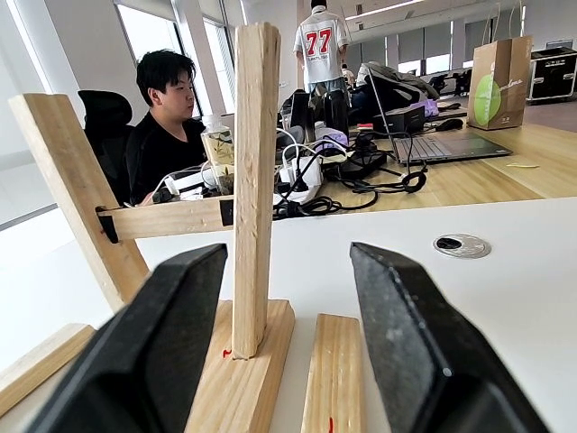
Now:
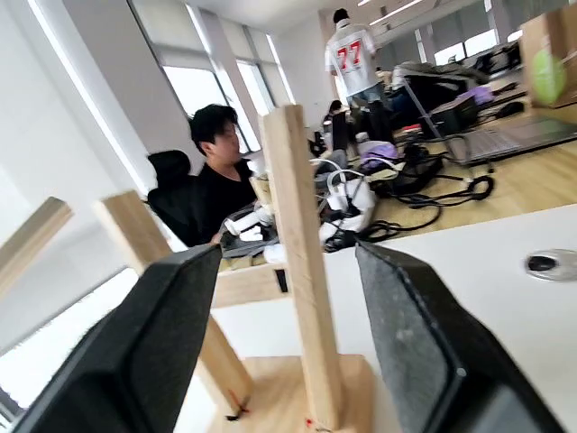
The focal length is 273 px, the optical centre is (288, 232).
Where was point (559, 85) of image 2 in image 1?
[494, 110]
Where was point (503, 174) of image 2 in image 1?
[433, 175]
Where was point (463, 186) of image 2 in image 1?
[400, 179]
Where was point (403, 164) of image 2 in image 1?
[353, 152]
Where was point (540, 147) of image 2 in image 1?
[467, 158]
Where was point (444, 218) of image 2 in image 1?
[378, 203]
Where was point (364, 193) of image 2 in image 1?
[314, 170]
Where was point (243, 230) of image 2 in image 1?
[183, 189]
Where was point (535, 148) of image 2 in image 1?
[462, 158]
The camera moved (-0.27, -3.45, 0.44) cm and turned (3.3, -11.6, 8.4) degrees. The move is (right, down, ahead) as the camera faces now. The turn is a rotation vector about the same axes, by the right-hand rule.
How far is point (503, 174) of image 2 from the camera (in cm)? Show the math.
Match in image 1: (433, 175)
Lens distortion: small
Without the rotation = (433, 175) rotated by (-3.3, 11.6, -8.4) degrees = (500, 157)
Parallax in y = 157 - 174 = -17 px
Pixels from centre = 157 - 232 = -75 px
Depth = (focal length * move down - pixels from centre * move ahead) / parallax = (273 * (-3.45) - (-75) * 0.44) / (-17) = (-941.85 - (-33)) / (-17) = -908.85 / (-17) = 53.5 cm
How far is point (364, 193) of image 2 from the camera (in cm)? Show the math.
Match in image 1: (314, 170)
Lens distortion: small
Without the rotation = (314, 170) rotated by (-3.3, 11.6, -8.4) degrees = (362, 177)
Parallax in y = 177 - 193 = -16 px
Pixels from centre = 177 - 232 = -55 px
Depth = (focal length * move down - pixels from centre * move ahead) / parallax = (273 * (-3.45) - (-55) * 0.44) / (-16) = (-941.85 - (-24.2)) / (-16) = -917.65 / (-16) = 57.4 cm
